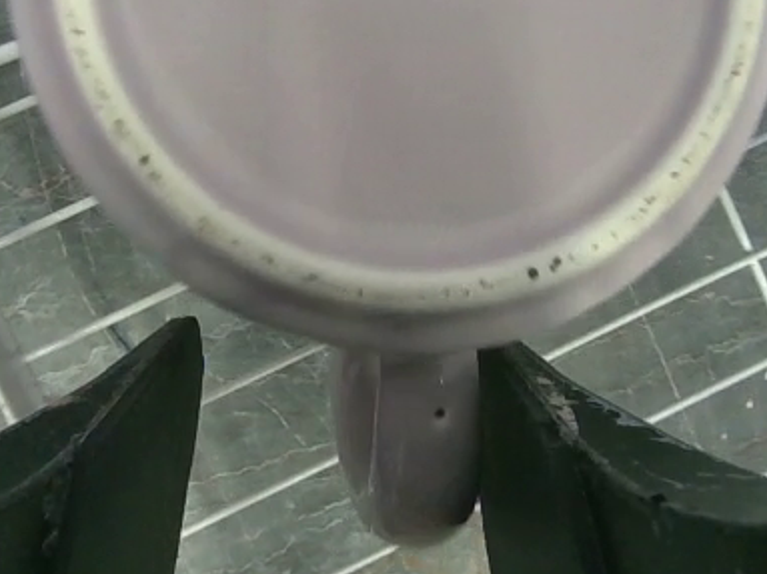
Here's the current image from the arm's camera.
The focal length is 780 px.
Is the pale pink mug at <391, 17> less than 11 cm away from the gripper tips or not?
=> yes
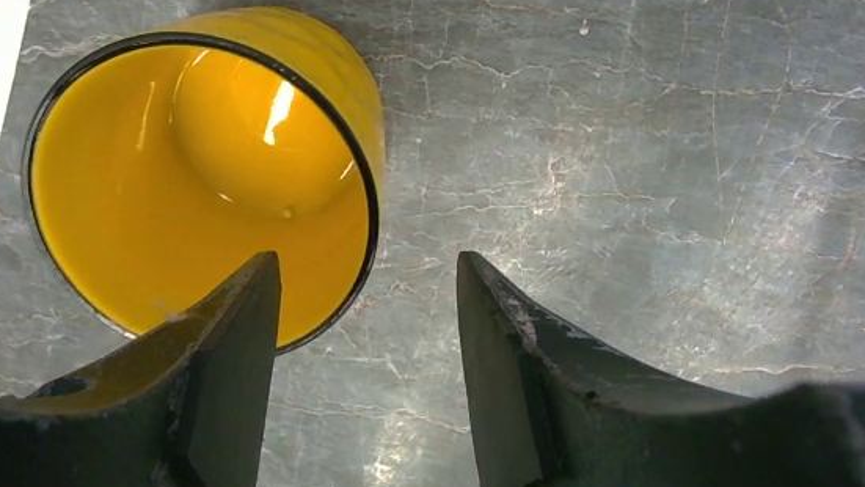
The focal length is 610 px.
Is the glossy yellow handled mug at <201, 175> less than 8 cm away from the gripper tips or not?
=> no
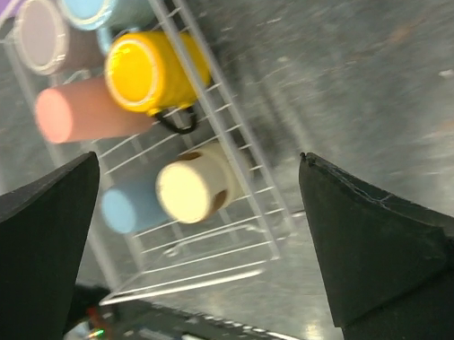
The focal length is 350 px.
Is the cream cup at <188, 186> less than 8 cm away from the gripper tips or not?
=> no
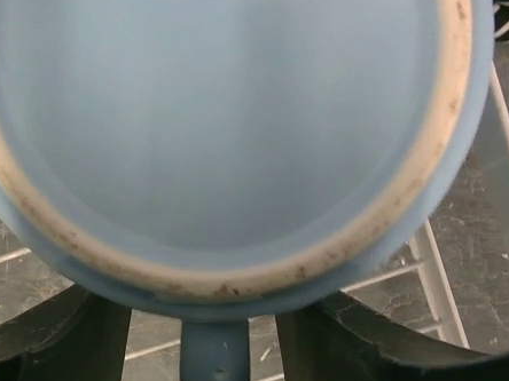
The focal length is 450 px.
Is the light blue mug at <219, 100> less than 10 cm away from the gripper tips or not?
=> yes
